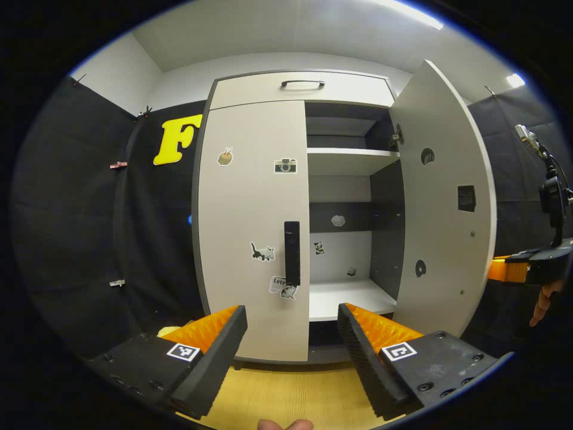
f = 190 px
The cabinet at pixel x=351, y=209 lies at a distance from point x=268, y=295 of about 46.7 centimetres.
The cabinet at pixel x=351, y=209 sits 68.5 centimetres from the camera.
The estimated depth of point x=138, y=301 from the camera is 74.6 centimetres.
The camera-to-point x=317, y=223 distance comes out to 70.0 centimetres.
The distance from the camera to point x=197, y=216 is 40.8 centimetres.
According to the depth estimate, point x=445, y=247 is 23.3 centimetres from the camera.
